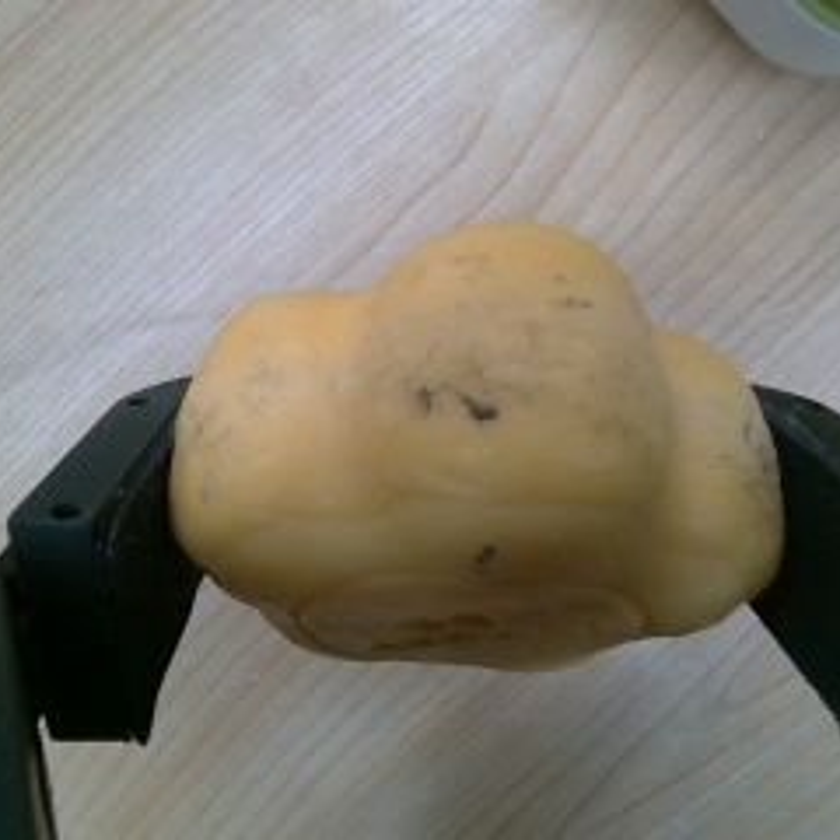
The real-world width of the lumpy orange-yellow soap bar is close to 2.5in.
